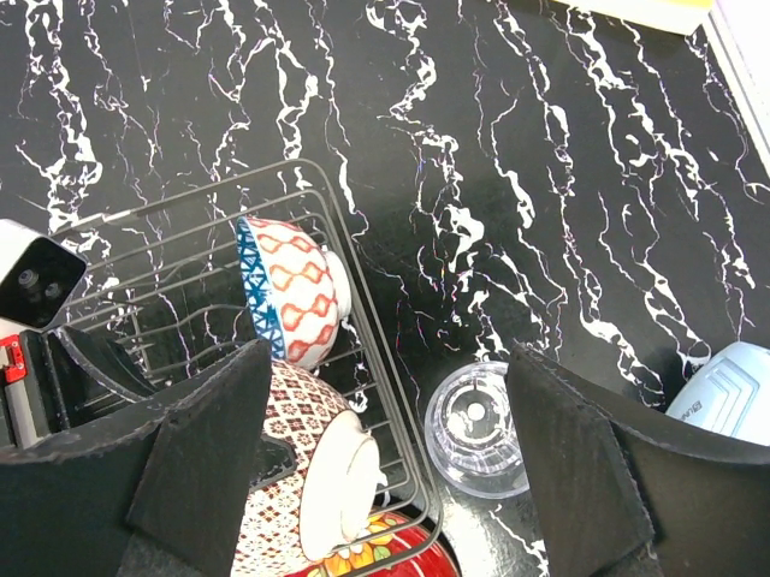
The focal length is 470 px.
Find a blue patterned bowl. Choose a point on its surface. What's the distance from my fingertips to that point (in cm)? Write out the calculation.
Where the fingertips would meet: pixel (384, 355), depth ≈ 14.9 cm
Blue patterned bowl: pixel (290, 290), depth ≈ 27.5 cm
Ahead = object depth - fingertip depth = 27.5 - 14.9 = 12.6 cm
Right of the fingertips ≈ -5.6 cm
Down from the fingertips ≈ -2.1 cm
Total distance = sqrt(ahead^2 + right^2 + down^2) = sqrt(12.6^2 + (-5.6)^2 + (-2.1)^2) = 13.9 cm
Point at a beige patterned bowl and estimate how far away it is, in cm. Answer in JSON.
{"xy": [314, 482], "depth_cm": 22.3}
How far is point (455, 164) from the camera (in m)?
0.414
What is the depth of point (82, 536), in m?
0.061
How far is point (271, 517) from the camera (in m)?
0.211
